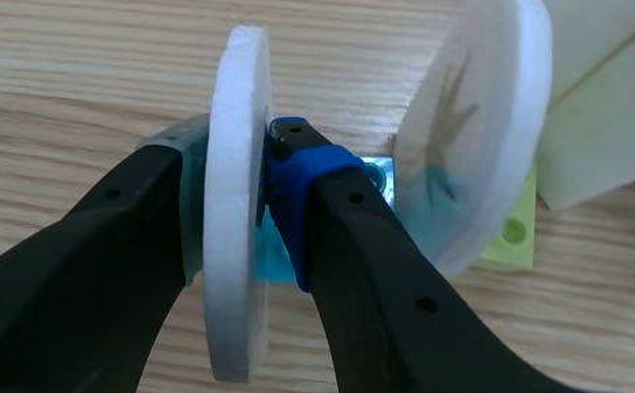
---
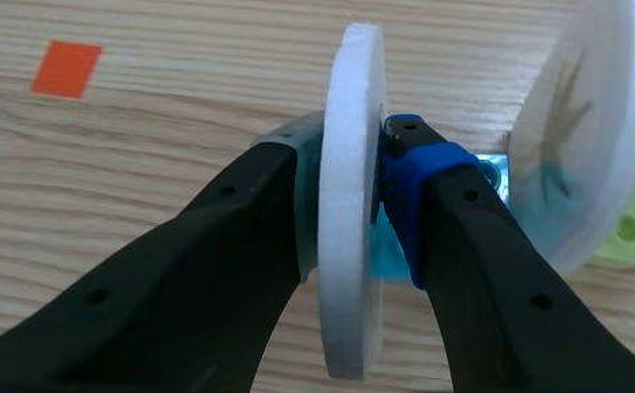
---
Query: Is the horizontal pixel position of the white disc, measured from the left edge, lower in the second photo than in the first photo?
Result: no
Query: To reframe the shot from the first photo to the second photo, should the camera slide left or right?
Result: left
